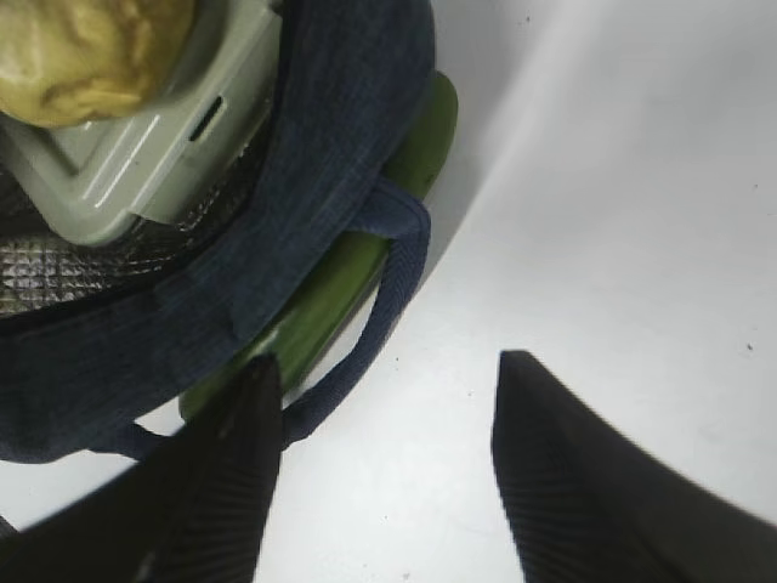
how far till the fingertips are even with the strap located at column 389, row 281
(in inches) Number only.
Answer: 4.7
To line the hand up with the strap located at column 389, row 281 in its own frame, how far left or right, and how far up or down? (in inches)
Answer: right 0.1, down 1.3
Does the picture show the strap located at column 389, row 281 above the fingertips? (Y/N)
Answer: Y
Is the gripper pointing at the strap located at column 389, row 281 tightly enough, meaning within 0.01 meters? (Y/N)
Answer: N
